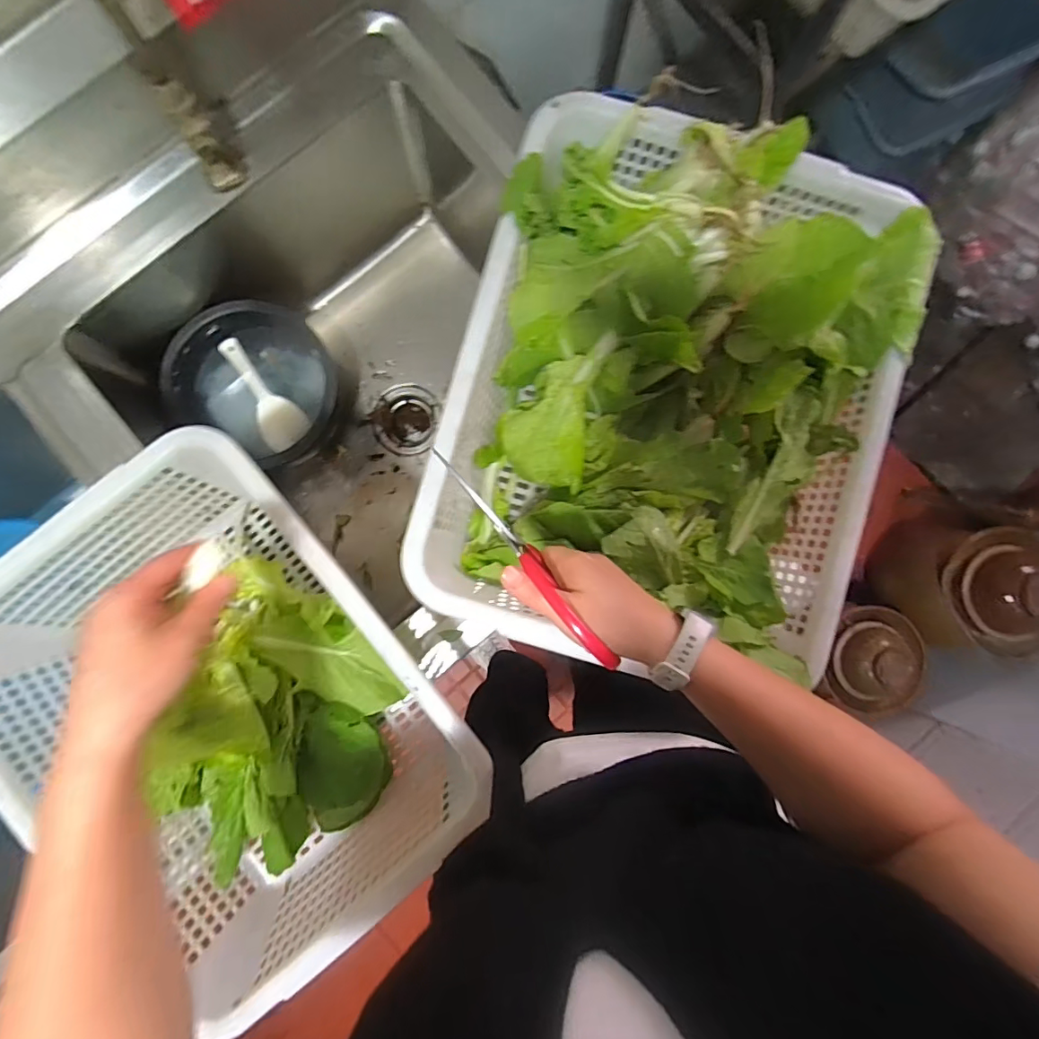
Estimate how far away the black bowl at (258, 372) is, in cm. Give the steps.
Edges: (159, 385), (340, 385)
Physical span ≈ 26.5 cm
Span in pixels = 340 − 159 = 181 px
Focal length ≈ 510 px
Depth = focal length × physical span ÷ span in pixels = 510 × 26.5 ÷ 181 = 74.7 cm
